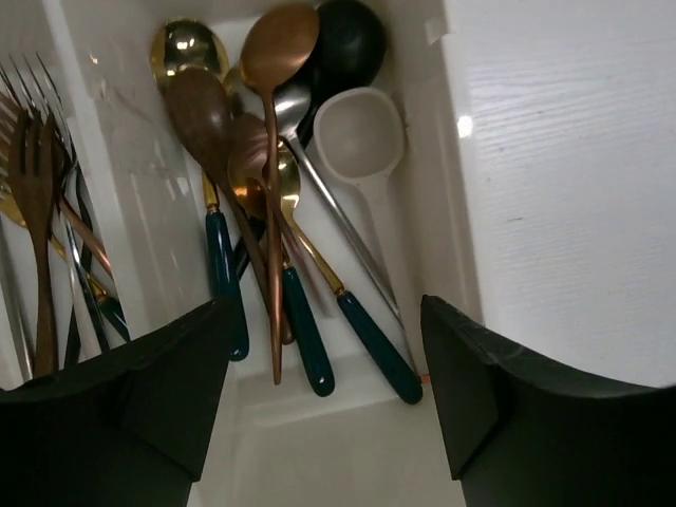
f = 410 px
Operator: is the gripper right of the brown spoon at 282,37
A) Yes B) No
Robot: A) Yes
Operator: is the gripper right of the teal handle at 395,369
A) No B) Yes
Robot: A) No
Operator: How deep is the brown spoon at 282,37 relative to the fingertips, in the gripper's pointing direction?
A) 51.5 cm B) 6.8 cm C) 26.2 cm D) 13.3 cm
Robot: D) 13.3 cm
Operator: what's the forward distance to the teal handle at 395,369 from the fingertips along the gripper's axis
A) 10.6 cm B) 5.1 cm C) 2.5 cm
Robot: C) 2.5 cm
